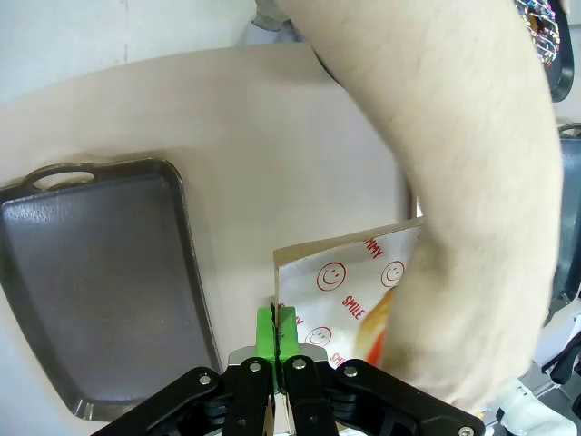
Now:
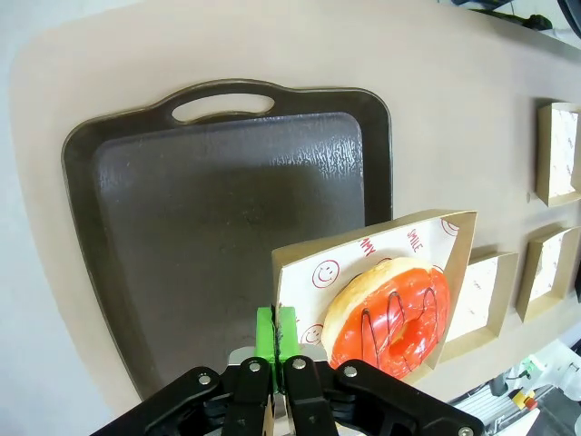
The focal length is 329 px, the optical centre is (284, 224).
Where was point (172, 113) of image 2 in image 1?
[33, 185]
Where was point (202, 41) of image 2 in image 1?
[48, 127]
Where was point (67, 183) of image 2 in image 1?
out of view
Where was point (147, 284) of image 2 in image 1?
[39, 300]
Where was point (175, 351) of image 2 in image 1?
[66, 349]
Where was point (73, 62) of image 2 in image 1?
out of view
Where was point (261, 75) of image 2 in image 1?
[88, 150]
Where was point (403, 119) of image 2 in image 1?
[214, 171]
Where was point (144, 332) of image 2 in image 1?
[44, 334]
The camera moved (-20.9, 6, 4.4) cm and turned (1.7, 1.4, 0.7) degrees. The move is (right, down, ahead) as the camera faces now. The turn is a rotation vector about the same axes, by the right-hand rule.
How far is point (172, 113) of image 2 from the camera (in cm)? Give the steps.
Match in image 1: (33, 185)
Lens distortion: too large to triangulate
Depth ~ 26.3 cm
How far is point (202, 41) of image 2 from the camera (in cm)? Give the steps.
Match in image 1: (48, 127)
Lens distortion: too large to triangulate
Depth ~ 25.3 cm
